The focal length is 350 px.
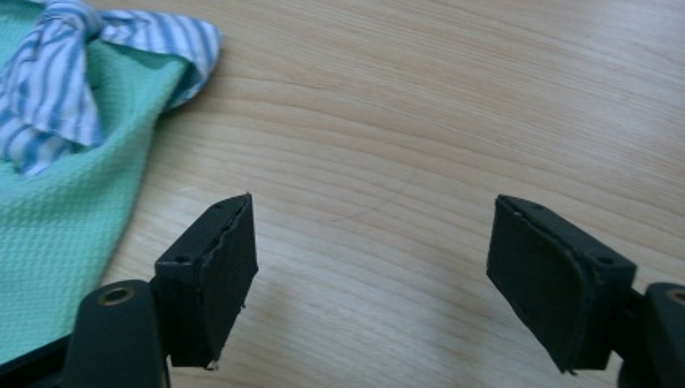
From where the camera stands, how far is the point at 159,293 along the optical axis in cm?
6.4

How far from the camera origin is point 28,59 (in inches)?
5.42

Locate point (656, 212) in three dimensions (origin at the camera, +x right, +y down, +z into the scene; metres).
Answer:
(0.115, 0.006, 0.127)

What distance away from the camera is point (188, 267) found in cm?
6.2

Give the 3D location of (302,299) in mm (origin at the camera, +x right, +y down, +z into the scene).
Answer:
(-12, 33, 111)

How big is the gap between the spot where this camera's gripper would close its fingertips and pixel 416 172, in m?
0.036

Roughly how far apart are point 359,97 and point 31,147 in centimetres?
13.0

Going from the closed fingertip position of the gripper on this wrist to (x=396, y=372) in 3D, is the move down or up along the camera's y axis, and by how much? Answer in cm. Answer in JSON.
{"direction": "down", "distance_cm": 4.3}

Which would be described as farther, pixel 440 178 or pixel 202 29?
pixel 202 29

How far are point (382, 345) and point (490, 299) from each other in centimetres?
3.8

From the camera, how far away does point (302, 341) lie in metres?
0.105

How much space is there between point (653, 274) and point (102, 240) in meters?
0.186

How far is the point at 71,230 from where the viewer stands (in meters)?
0.120

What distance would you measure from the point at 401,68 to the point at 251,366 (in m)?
0.138

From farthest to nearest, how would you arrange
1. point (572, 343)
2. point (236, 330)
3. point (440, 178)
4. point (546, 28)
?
point (546, 28) > point (440, 178) > point (236, 330) > point (572, 343)

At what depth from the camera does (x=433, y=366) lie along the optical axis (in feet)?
0.334

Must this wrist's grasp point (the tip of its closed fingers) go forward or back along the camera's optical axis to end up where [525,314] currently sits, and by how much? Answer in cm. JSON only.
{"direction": "back", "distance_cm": 3.1}

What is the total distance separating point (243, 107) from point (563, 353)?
0.460 feet

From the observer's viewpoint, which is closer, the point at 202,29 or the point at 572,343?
the point at 572,343

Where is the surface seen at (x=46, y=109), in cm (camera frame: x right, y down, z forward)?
(-11.1, -3.2, 13.1)

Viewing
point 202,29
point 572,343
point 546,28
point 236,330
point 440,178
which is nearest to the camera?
point 572,343

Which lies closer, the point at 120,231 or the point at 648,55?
the point at 120,231

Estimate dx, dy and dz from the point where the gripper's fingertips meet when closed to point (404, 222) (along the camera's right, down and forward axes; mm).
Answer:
(14, 2, 13)

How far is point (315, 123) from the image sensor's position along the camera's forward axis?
14.9cm

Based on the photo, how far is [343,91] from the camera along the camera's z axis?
0.520 feet

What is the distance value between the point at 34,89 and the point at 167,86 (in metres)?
0.047

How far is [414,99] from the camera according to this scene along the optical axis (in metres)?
0.155
